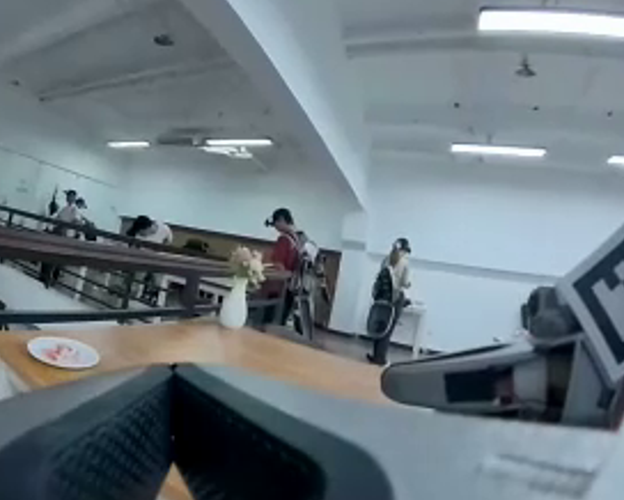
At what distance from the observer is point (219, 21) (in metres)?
1.408

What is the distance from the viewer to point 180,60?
3904 mm

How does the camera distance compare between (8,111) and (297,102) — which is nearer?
(297,102)

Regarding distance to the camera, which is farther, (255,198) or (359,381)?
(255,198)

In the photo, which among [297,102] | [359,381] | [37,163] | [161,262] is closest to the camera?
[359,381]

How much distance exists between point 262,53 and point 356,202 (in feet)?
12.455

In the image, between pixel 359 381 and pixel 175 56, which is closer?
pixel 359 381

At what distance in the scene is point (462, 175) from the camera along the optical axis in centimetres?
574.4

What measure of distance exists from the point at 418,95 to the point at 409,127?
0.681 meters

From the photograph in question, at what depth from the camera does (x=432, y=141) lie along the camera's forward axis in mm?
5597

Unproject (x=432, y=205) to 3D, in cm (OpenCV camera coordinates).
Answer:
(191.6, -65.7, 581.6)

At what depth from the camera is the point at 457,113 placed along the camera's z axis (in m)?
4.867

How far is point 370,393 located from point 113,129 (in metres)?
6.167

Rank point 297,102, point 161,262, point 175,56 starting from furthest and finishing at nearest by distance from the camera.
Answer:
point 175,56 → point 297,102 → point 161,262

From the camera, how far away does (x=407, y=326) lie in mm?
5894

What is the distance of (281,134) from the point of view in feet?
18.715

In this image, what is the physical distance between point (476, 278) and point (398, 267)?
1.710 meters

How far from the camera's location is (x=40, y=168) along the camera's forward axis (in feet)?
14.915

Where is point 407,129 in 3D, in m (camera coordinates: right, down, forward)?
(1.501, -1.735, 5.332)

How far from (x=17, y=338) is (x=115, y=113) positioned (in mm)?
6150

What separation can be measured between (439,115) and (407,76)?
42.58 inches

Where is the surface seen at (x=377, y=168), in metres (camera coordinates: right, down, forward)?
(1.113, -1.305, 5.968)

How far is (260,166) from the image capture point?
599.8 cm
